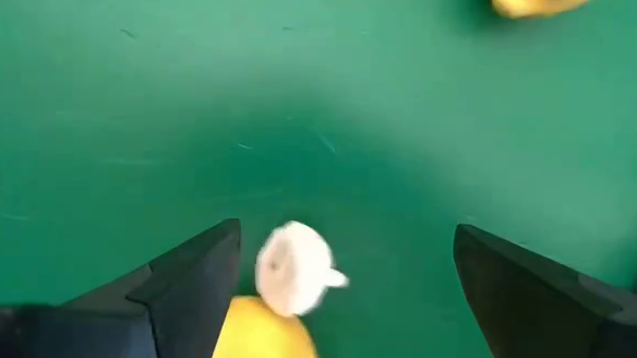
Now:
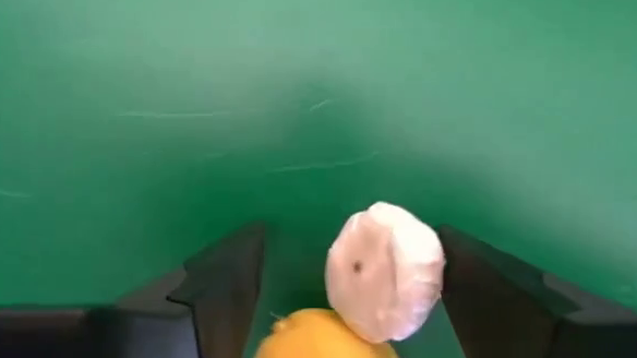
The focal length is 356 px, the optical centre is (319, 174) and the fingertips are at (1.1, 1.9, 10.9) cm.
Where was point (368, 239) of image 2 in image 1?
[280, 248]
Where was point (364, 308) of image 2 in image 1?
[277, 294]
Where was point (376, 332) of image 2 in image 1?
[285, 310]
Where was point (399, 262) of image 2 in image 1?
[297, 267]
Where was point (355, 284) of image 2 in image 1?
[271, 278]
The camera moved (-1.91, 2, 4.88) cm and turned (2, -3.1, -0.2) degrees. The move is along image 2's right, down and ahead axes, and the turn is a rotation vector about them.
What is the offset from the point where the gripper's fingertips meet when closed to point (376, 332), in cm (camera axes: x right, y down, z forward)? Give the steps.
Match in image 1: (285, 310)
Lens distortion: small
Corrected for the turn = (285, 310) rotated by (-2, 3.1, 0.2) degrees = (304, 324)
Parallax in x = 304 - 376 = -72 px
Pixels from centre = 304 - 319 = -15 px
Depth = (focal length * move right - pixels from centre * move ahead) / parallax = (356 * (-1.91) - (-15) * 4.88) / (-72) = (-679.96 - (-73.2)) / (-72) = -606.76 / (-72) = 8.4 cm
Right of the camera = (x - centre x) * depth / focal length = (376 - 319) * 8.4 / 356 = 1.3 cm
Down from the camera = (y - centre y) * depth / focal length = (332 - 174) * 8.4 / 356 = 3.7 cm
From the fingertips = (right, down, depth) - fingertips = (1.3, 3.7, 8.4) - (1.1, 1.9, 10.9) = (0.2, 1.8, -2.5) cm
Between the fingers? maybe
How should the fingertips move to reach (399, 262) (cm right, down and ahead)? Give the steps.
Match in image 1: (297, 267)
Lens distortion: small
Corrected for the turn = (297, 267) rotated by (-2, 3.1, 0.2) degrees = (316, 280)
Parallax in x = 316 - 399 = -83 px
Pixels from centre = 316 - 319 = -3 px
Depth = (focal length * move right - pixels from centre * move ahead) / parallax = (356 * (-1.91) - (-3) * 4.88) / (-83) = (-679.96 - (-14.64)) / (-83) = -665.32 / (-83) = 8.0 cm
Right of the camera = (x - centre x) * depth / focal length = (399 - 319) * 8.0 / 356 = 1.8 cm
Down from the camera = (y - centre y) * depth / focal length = (262 - 174) * 8.0 / 356 = 2.0 cm
From the fingertips = (right, down, depth) - fingertips = (1.8, 2.0, 8.0) - (1.1, 1.9, 10.9) = (0.7, 0.1, -2.9) cm
Between the fingers? maybe
